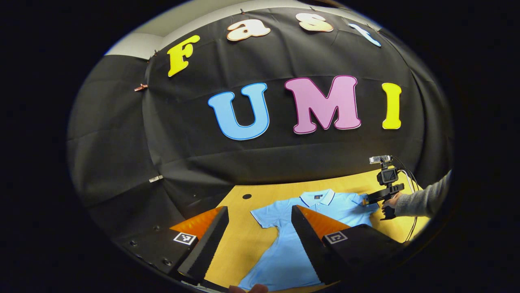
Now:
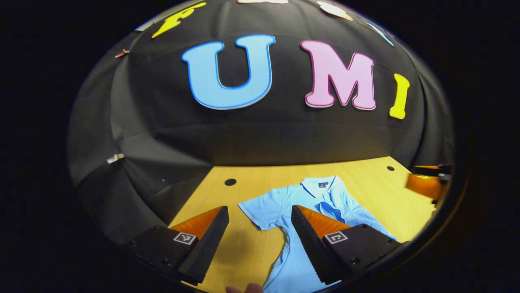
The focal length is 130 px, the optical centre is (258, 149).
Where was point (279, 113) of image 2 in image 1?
[278, 143]
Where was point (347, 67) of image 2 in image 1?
[327, 96]
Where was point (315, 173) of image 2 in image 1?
[314, 187]
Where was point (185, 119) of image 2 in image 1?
[211, 151]
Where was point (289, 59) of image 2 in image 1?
[278, 97]
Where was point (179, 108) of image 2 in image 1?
[205, 143]
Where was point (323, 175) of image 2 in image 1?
[320, 188]
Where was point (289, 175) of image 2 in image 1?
[292, 190]
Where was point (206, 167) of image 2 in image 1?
[229, 185]
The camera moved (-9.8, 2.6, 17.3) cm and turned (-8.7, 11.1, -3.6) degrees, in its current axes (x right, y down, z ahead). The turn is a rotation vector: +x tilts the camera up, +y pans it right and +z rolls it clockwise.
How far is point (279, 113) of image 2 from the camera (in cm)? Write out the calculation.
Match in image 1: (278, 143)
Lens distortion: too large to triangulate
Estimated depth ≈ 46.4 cm
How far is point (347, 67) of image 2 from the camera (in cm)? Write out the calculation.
Match in image 1: (327, 96)
Lens distortion: too large to triangulate
Estimated depth ≈ 32.3 cm
